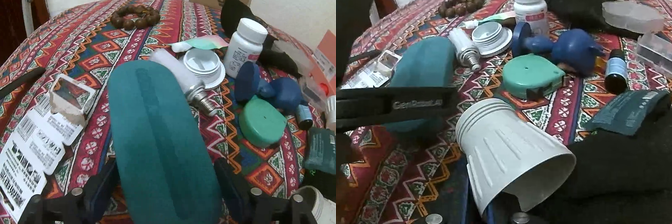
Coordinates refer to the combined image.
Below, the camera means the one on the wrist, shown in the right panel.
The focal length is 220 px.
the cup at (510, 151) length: 6.3 centimetres
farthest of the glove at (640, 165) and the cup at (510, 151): the glove
